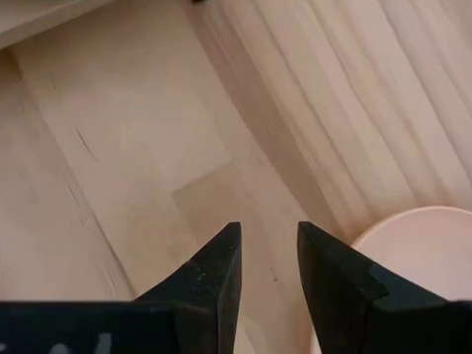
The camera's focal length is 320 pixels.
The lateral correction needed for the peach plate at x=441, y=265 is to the right.
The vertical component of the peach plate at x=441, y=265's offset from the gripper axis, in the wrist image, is 79mm down.
